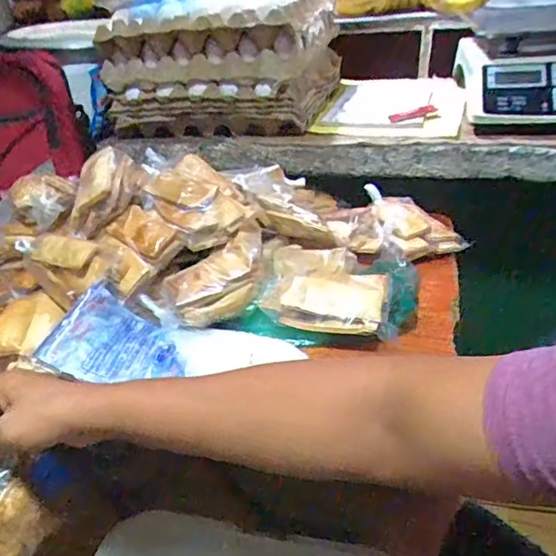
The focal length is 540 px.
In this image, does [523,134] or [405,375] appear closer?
[405,375]

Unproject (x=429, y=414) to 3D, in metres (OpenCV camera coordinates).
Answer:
(0.100, 0.091, 0.359)

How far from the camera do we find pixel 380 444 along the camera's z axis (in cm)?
36.7

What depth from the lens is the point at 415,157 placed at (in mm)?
706

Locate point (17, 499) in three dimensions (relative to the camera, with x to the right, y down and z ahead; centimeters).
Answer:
(-22.0, 18.7, 43.7)

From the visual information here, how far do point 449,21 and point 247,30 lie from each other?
365 millimetres

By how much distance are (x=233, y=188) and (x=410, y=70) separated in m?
0.583

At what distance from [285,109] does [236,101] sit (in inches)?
2.69

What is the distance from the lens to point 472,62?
2.760 feet

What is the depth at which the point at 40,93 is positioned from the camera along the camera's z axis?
70.7 centimetres

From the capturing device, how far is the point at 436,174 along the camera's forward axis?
2.329ft

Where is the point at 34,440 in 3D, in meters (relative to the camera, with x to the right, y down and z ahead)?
(-0.179, 0.119, 0.384)

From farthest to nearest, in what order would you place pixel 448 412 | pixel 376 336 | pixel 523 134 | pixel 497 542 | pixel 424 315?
pixel 523 134 > pixel 424 315 > pixel 376 336 > pixel 497 542 > pixel 448 412

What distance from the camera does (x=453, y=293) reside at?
607 millimetres

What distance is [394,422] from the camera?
365 millimetres

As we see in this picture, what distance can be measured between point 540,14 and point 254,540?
31.03 inches

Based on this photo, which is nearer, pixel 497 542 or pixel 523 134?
pixel 497 542

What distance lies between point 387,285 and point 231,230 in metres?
0.173

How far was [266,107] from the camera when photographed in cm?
74.4

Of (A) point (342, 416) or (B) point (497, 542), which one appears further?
(B) point (497, 542)

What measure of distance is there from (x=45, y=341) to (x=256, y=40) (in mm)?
460

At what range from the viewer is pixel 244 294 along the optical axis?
0.529 metres

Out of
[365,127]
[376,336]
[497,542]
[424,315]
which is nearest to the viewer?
[497,542]
